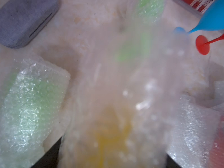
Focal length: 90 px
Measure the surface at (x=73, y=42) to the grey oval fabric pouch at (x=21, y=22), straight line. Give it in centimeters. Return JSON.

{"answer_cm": 10.5}

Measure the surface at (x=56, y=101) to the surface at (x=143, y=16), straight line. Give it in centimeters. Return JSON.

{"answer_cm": 27.9}

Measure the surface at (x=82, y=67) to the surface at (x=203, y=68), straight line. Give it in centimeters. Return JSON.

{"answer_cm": 45.8}

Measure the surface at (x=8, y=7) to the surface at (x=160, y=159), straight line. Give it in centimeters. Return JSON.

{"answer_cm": 32.1}

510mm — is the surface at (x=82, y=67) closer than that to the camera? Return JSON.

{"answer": true}

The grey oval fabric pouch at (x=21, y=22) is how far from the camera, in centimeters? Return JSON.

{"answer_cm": 17.8}

